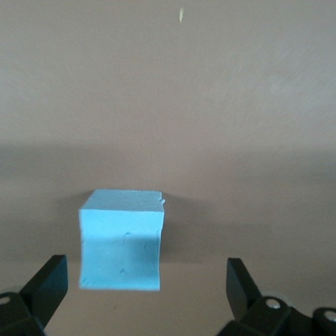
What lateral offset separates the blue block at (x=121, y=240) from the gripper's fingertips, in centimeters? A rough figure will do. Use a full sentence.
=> Lining my fingers up with the blue block at (x=121, y=240) takes a sideways move of 2 centimeters to the left.
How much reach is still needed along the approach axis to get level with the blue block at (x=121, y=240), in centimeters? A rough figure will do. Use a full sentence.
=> Measured along the approach axis, the fingertips are short of the blue block at (x=121, y=240) by 3 centimeters.
